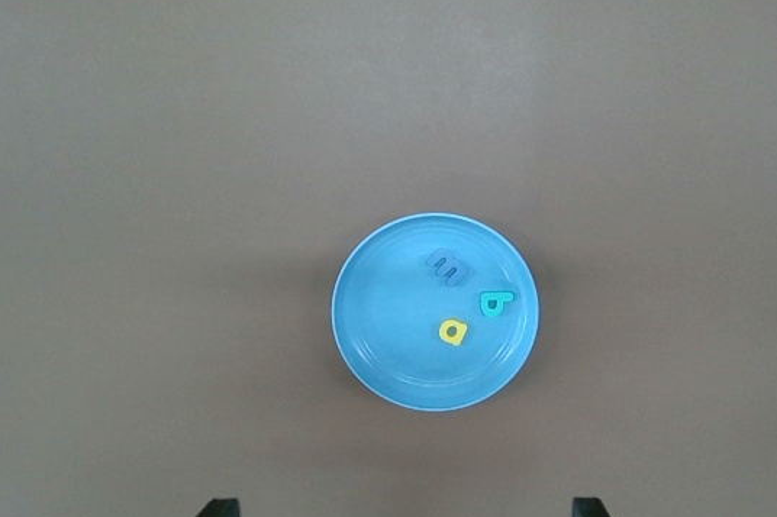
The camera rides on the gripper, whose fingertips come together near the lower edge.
Distance from the claw tips to the blue plate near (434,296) is estimated at 393 mm.
